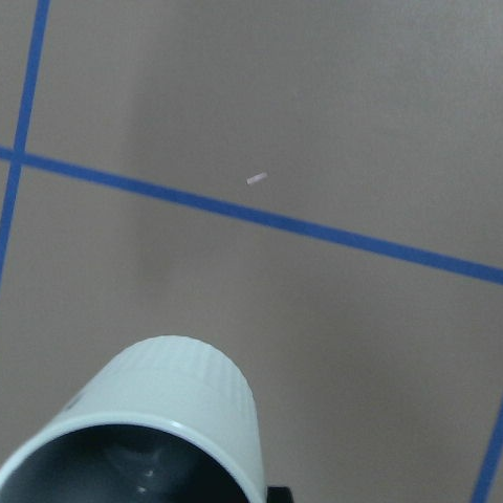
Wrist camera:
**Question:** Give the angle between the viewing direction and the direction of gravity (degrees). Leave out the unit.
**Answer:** 9

